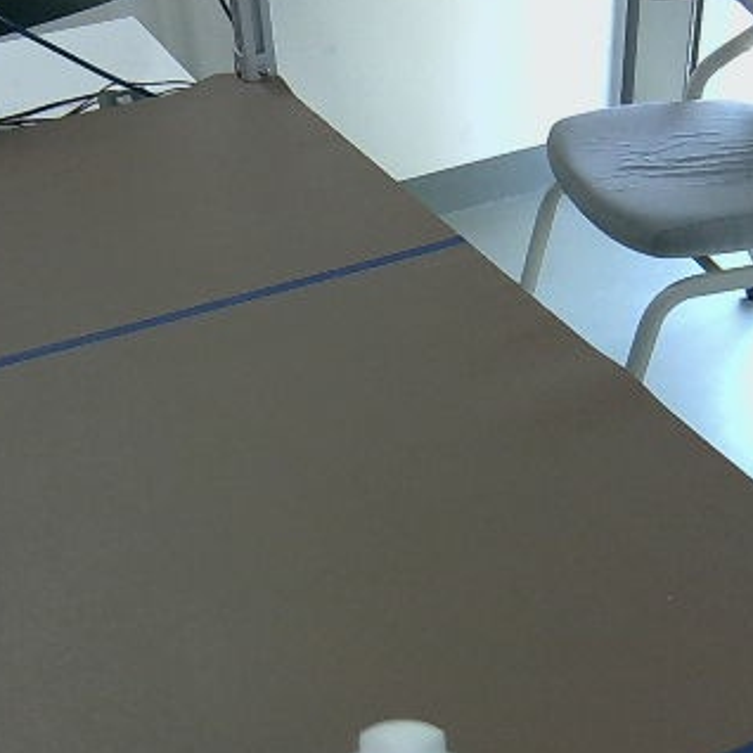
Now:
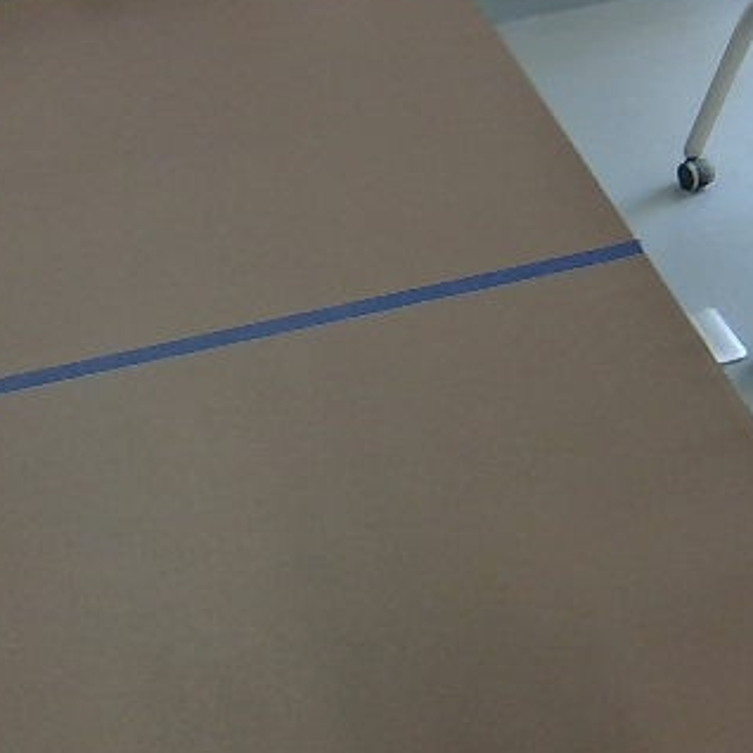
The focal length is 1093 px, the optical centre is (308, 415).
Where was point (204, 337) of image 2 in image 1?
[134, 325]
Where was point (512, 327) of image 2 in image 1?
[376, 295]
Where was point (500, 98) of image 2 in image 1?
[347, 172]
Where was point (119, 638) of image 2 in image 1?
[93, 498]
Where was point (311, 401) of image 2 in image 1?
[226, 351]
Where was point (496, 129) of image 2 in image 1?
[346, 189]
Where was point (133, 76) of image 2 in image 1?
[49, 184]
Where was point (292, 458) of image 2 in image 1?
[216, 384]
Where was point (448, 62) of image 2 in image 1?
[304, 156]
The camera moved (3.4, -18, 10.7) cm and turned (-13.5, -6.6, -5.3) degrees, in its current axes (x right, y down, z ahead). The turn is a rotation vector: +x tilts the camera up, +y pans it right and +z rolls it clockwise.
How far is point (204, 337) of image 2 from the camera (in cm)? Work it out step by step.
Same point in image 1: (134, 325)
Lens distortion: small
With the camera's turn undone = (134, 325) rotated by (13.5, 6.6, 5.3) degrees = (278, 47)
Parallax in y = 47 − 337 = -290 px
Pixels from centre = 47 − 415 = -368 px
Depth = (focal length × move down − pixels from centre × move ahead) ÷ parallax = (1093 × (-18) − (-368) × 10.7) ÷ (-290) = (-19674 − (-3937.6)) ÷ (-290) = -15736.4 ÷ (-290) = 54.3 cm
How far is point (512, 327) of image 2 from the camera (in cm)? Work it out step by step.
Same point in image 1: (376, 295)
Lens distortion: small
With the camera's turn undone = (376, 295) rotated by (13.5, 6.6, 5.3) degrees = (536, 32)
Parallax in y = 32 − 327 = -295 px
Pixels from centre = 32 − 415 = -383 px
Depth = (focal length × move down − pixels from centre × move ahead) ÷ parallax = (1093 × (-18) − (-383) × 10.7) ÷ (-295) = (-19674 − (-4098.1)) ÷ (-295) = -15575.9 ÷ (-295) = 52.8 cm
